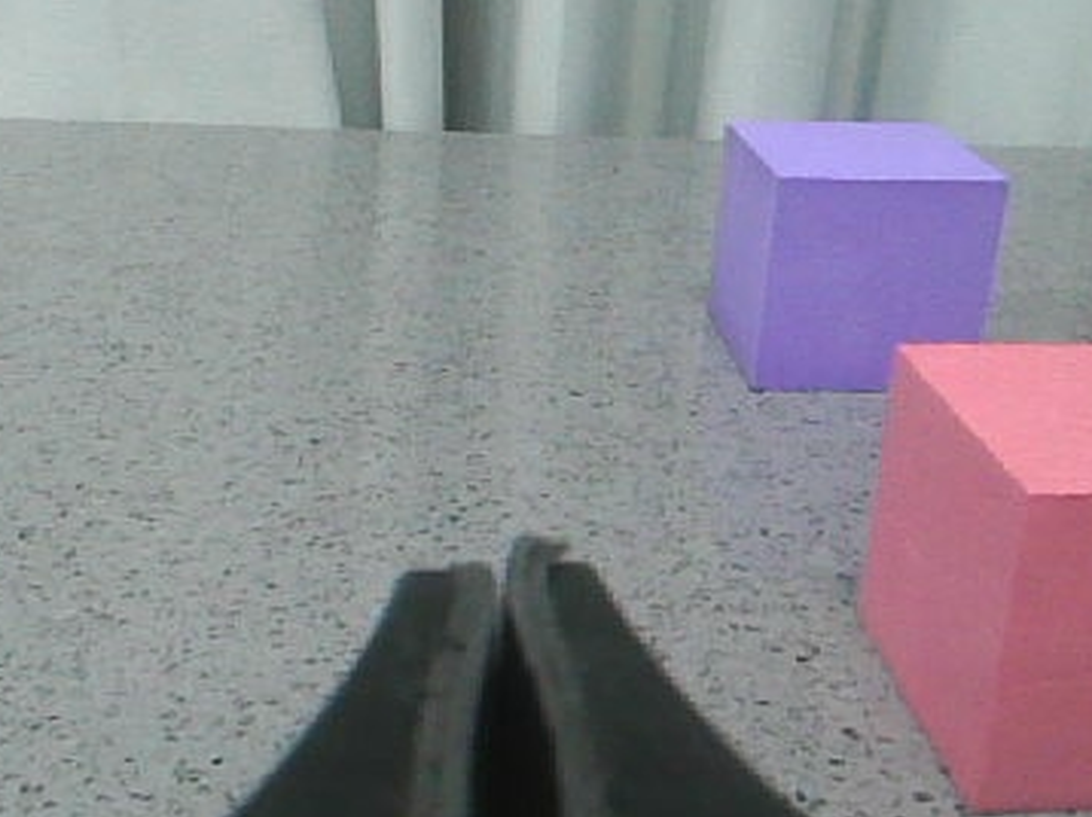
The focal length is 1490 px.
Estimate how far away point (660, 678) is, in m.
0.098
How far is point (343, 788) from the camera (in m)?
0.082
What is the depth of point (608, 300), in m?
0.462
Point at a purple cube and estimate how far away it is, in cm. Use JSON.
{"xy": [861, 230], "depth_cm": 38.6}
